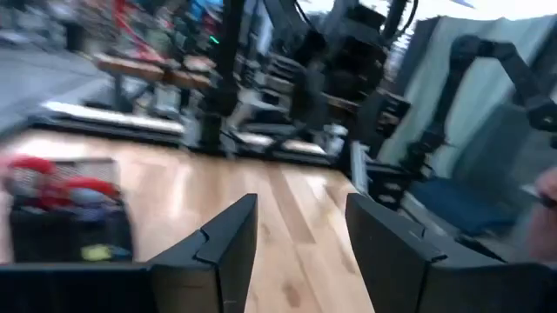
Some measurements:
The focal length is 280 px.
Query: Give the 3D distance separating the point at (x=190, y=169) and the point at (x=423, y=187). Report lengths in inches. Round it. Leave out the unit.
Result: 61
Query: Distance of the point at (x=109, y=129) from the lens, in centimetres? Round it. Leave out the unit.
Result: 63
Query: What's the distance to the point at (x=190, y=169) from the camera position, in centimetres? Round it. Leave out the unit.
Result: 58
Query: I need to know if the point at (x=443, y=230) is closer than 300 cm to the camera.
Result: Yep
